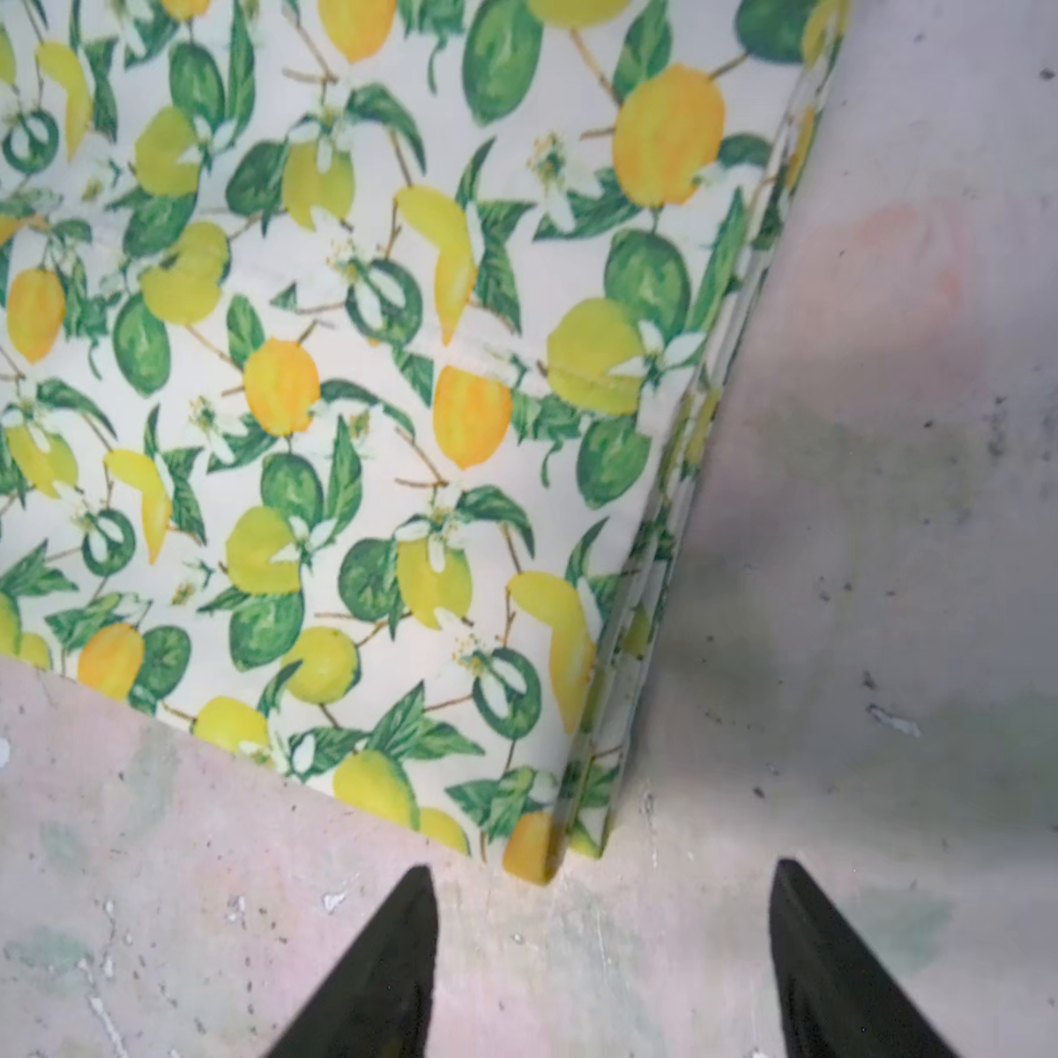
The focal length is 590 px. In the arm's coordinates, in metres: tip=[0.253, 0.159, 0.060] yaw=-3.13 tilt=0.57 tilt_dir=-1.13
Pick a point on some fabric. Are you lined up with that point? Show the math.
Fabric: pixel (242, 317)
Where the gripper would land: (643, 777)
Offset right in the picture: about -0.097 m
Offset up in the picture: about 0.104 m
Picture right, in the arm's axes = (cos(yaw), sin(yaw)) = (cos(-3.13), sin(-3.13)) = (-1.000, -0.012)
Picture up, in the arm's axes = (-sin(yaw), cos(yaw)) = (0.012, -1.000)
Move = offset right * picture right + offset up * picture up = -0.097 * (-1.000, -0.012) + 0.104 * (0.012, -1.000) = (0.098, -0.103) m
Goal = tip + move = (0.253, 0.159) + (0.098, -0.103) = (0.351, 0.056) m
Distance to move = sqrt(0.098^2 + (-0.103)^2) = 0.142 m
Lined up (within 0.02 m)? 0.142 >= 0.02, so no
